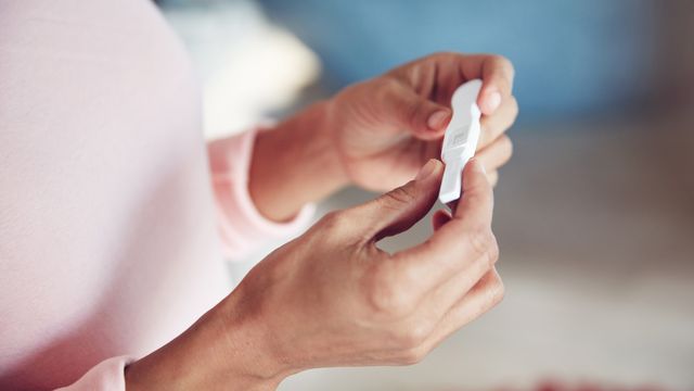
Q: Tell me the distance from the viewpoint to the white plastic test stick. Roughly is fine.
A: Around 65 centimeters
Q: Which is the far one, the surface at [92, 327] or the surface at [358, 287]?
A: The surface at [92, 327]
Q: The surface at [92, 327] to the white plastic test stick seen at [460, 138], how far? Roughly is fine.
A: Around 28 centimeters
Q: How much is the distance from the surface at [374, 139] to the surface at [59, 328]? Roughly is fine.
A: Around 30 centimeters
Q: What's the difference between how far the surface at [374, 139] is and how far the surface at [59, 328] is from the camera? Roughly is fine.
A: Around 17 centimeters
